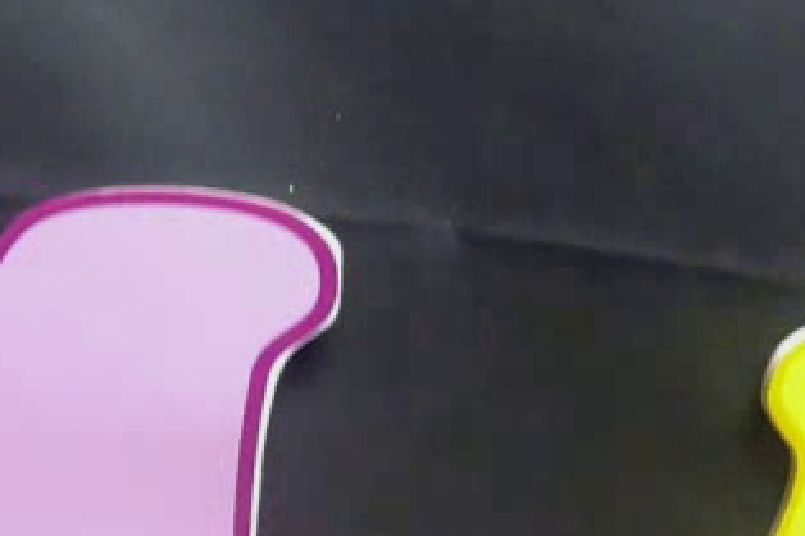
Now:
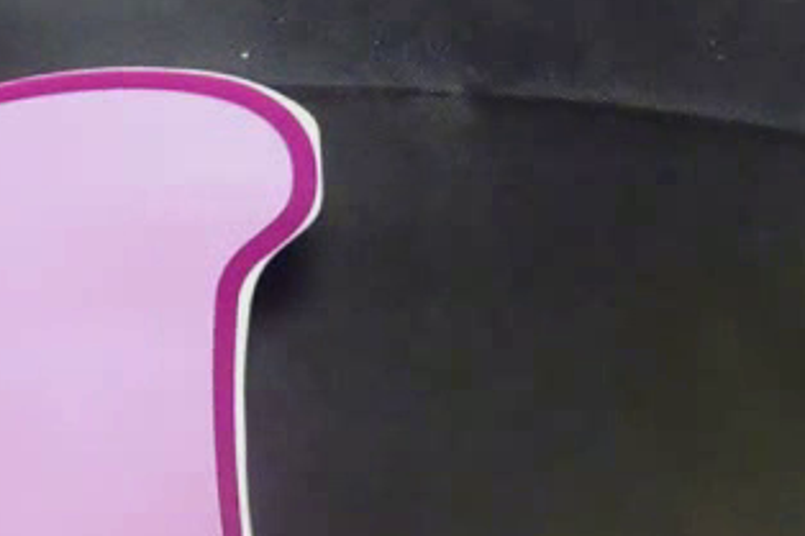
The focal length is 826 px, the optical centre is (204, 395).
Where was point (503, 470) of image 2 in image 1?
[461, 531]
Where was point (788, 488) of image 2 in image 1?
out of view
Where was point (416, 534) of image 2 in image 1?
out of view
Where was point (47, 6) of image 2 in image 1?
[142, 134]
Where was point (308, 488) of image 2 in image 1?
out of view
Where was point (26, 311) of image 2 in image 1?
[93, 373]
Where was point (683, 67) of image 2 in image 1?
[626, 215]
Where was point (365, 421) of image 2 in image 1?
[352, 483]
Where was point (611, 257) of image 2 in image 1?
[557, 363]
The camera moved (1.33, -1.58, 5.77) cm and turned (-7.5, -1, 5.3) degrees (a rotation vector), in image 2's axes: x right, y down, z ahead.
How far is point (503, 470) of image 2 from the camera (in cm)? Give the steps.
In image 1: (461, 531)
Lens distortion: too large to triangulate
Depth by eye ~ 23.3 cm
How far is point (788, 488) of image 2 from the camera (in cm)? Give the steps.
In image 1: out of view, so can't triangulate
Depth by eye ~ 22.1 cm
